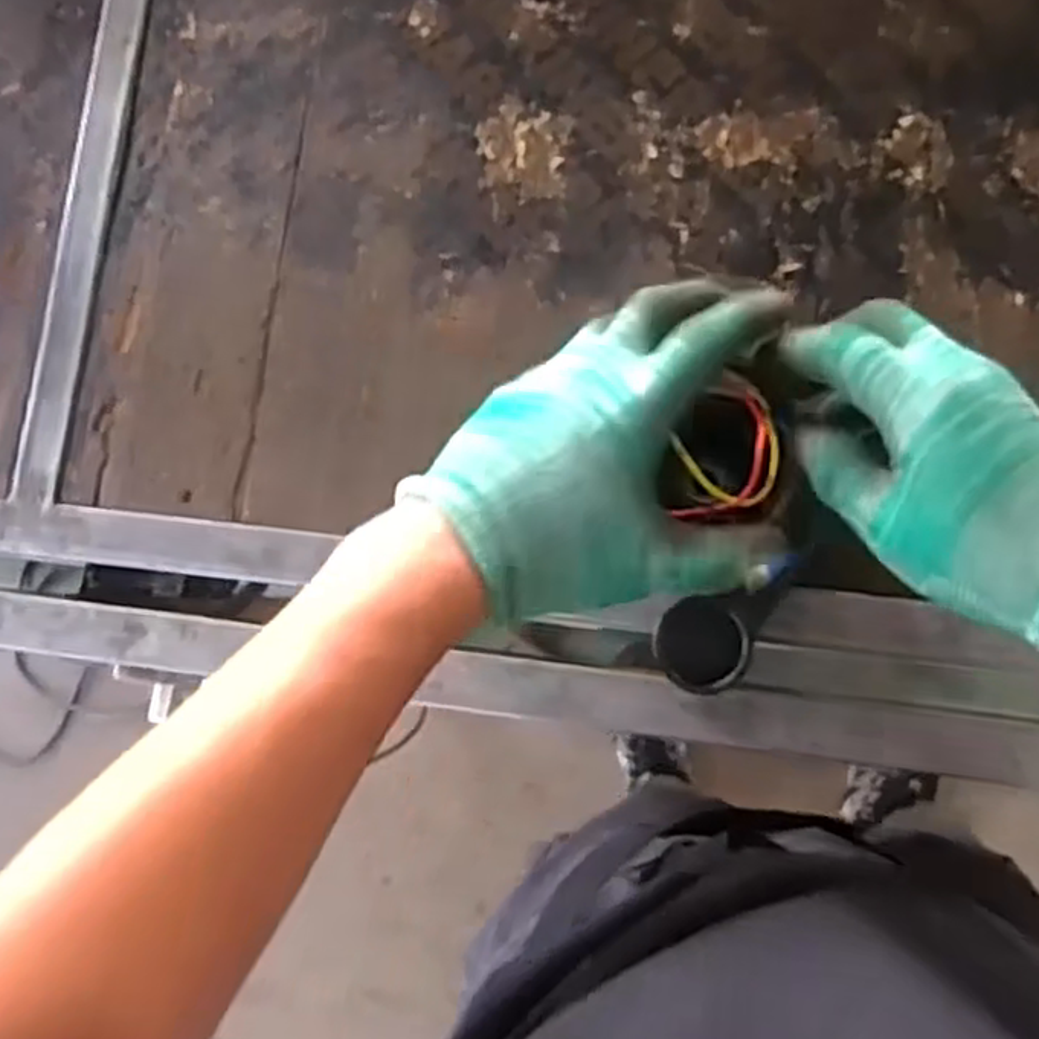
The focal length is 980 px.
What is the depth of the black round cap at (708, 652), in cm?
55.1
